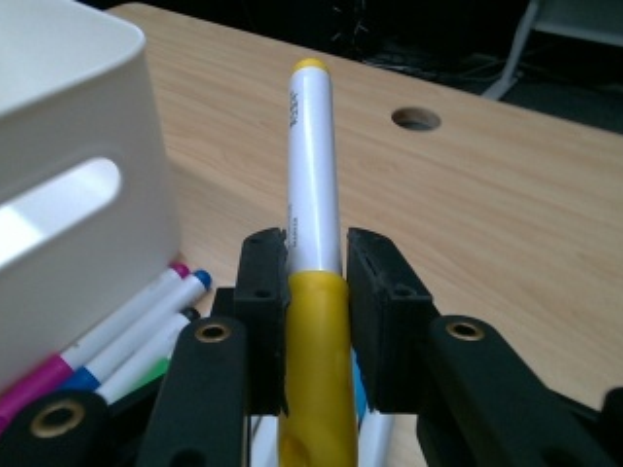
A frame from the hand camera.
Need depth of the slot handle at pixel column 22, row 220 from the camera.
11.9 in.
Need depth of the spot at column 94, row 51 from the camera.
9.4 in.
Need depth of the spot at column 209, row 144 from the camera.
15.4 in.
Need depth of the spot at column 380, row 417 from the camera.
8.2 in.
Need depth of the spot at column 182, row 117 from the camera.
16.7 in.
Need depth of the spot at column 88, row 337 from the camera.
8.9 in.
